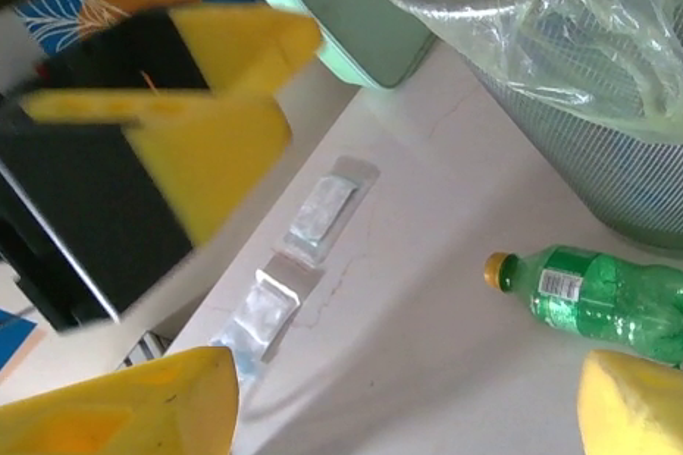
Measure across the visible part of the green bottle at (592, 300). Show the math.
Physical size ~ 5.9 cm
Edges: (581, 335), (607, 254)
Size in pixels = sqrt((607 - 581)**2 + (335 - 254)**2) = 85 px
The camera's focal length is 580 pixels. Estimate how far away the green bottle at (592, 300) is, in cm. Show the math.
Distance from the camera = focal length * physical size / size in pixels = 580 * 5.9 / 85 = 40.3 cm
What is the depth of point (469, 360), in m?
0.48
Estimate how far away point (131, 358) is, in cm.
76.1
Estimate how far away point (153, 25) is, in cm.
23.9
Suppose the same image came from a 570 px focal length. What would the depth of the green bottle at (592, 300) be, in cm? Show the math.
Distance from the camera = focal length * physical size / size in pixels = 570 * 5.9 / 85 = 39.6 cm
